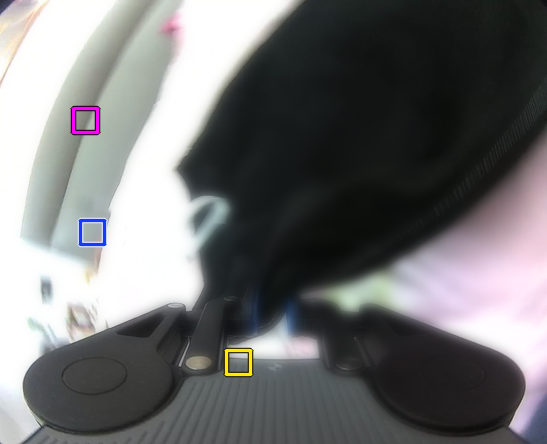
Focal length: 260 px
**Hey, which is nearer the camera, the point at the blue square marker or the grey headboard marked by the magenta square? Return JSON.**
{"answer": "grey headboard marked by the magenta square"}

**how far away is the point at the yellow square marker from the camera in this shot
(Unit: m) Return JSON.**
{"answer_m": 0.061}

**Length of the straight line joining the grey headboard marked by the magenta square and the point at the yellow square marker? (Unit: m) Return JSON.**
{"answer_m": 1.280}

